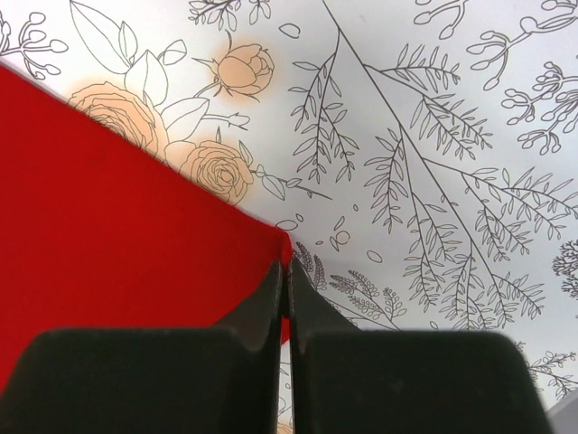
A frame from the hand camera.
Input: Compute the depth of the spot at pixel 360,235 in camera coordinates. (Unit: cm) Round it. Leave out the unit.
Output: 15
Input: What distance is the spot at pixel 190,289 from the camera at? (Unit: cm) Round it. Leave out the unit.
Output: 16
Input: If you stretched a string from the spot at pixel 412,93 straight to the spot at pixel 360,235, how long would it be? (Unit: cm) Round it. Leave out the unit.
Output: 6
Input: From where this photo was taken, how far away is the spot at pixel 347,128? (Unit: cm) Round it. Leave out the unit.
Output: 13
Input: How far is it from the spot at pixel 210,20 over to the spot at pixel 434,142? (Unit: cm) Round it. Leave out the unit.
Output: 9
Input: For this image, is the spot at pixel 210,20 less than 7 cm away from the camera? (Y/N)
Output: N
